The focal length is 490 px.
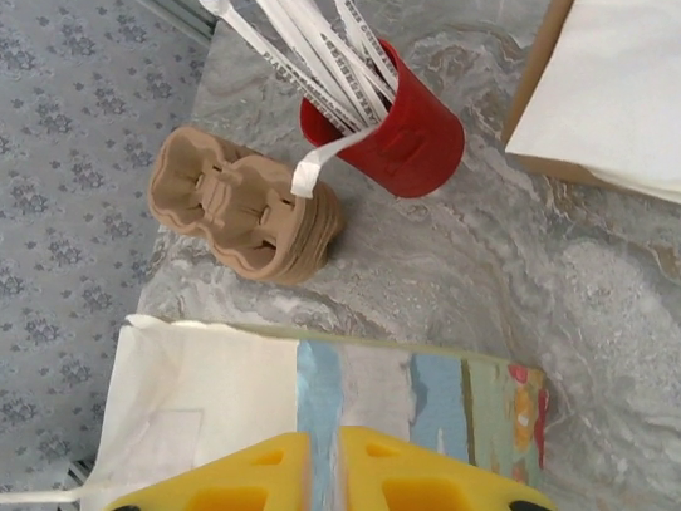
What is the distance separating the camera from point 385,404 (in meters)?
0.182

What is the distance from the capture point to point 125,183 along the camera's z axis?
74.5 centimetres

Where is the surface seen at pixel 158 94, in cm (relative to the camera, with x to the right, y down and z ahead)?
(-28.9, -25.6, 77.1)

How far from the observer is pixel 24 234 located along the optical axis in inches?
25.39

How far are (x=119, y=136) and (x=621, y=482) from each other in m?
0.738

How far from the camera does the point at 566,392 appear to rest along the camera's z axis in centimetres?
34.8

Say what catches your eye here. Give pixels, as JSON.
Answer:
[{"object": "bag wall", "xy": [205, 403]}]

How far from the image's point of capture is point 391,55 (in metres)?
0.379

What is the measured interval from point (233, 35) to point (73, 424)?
2.093 feet

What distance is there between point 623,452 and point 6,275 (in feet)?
2.337

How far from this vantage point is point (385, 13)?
542mm

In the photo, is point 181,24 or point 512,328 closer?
point 512,328

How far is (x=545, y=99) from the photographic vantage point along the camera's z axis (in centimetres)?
35.2

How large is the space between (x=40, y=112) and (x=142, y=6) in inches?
9.06

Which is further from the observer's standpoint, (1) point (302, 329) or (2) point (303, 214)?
(1) point (302, 329)

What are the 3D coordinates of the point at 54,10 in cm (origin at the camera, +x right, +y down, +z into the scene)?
(-38.3, -32.9, 64.1)

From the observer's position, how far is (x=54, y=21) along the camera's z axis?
25.30 inches

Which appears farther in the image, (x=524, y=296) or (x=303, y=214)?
(x=303, y=214)
